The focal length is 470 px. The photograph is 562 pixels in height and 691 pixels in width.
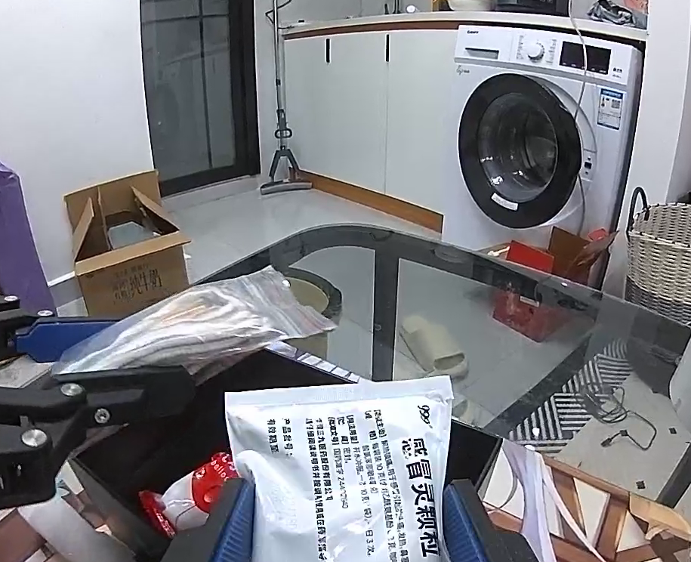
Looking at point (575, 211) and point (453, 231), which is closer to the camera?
point (575, 211)

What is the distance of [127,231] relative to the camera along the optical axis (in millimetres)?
1255

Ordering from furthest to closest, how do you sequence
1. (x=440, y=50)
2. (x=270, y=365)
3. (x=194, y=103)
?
(x=194, y=103)
(x=440, y=50)
(x=270, y=365)

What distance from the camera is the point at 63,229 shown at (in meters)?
1.36

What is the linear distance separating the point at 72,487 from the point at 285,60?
95.70 inches

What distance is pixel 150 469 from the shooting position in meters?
0.23

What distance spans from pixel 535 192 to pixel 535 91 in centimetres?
31.9

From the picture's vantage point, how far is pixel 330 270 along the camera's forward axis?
65.3 centimetres

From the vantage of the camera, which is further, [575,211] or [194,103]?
[194,103]

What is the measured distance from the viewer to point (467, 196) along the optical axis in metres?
1.57

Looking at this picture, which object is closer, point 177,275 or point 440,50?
point 177,275

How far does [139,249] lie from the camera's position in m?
1.19

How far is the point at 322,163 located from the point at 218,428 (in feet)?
7.09

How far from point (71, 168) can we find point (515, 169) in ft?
4.74

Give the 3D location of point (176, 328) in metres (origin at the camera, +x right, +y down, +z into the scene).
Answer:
(-0.061, 0.015, 0.158)

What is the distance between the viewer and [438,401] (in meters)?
0.14

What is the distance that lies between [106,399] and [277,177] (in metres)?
2.44

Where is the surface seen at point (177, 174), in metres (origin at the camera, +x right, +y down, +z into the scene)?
(-0.853, -0.578, 2.256)

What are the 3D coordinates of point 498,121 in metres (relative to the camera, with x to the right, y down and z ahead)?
(0.482, -0.534, 1.393)

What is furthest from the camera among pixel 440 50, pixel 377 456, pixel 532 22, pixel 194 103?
pixel 194 103

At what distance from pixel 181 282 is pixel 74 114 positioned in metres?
0.69

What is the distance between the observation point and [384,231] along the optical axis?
635 millimetres

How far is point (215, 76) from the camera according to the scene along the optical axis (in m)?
2.17
